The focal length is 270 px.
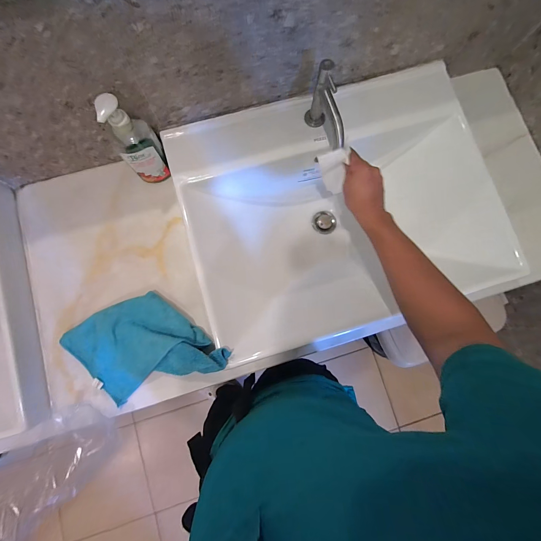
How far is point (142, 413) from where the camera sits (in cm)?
128.0

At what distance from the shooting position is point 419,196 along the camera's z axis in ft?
2.027

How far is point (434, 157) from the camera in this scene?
57.4 cm

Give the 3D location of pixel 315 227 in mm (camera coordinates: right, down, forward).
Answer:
(111, -107, 664)

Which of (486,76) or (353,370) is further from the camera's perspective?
(353,370)

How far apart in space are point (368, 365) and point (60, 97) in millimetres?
1444

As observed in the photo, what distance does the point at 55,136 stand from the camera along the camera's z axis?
0.475 metres

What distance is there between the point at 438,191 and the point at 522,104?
0.991 feet

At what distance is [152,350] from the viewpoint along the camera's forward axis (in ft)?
1.600

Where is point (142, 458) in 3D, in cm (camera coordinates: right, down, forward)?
(-60.7, 88.7, 126.5)

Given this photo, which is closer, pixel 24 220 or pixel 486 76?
pixel 24 220

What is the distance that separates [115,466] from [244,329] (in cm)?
129.5

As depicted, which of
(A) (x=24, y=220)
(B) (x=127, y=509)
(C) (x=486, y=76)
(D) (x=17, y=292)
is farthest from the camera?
(B) (x=127, y=509)

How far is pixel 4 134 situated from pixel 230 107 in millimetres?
380

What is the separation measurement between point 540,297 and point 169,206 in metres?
1.135

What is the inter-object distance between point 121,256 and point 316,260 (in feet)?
1.392

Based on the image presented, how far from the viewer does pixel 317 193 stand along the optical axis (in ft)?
2.237

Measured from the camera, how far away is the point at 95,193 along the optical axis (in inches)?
22.85

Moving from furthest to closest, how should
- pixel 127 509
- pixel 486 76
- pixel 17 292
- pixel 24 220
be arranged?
1. pixel 127 509
2. pixel 486 76
3. pixel 24 220
4. pixel 17 292

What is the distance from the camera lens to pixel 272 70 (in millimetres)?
473

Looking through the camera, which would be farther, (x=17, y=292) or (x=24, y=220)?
(x=24, y=220)

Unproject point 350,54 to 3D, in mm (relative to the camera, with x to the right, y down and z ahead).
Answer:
(145, -393, 487)

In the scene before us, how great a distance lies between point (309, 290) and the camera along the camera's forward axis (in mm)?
562
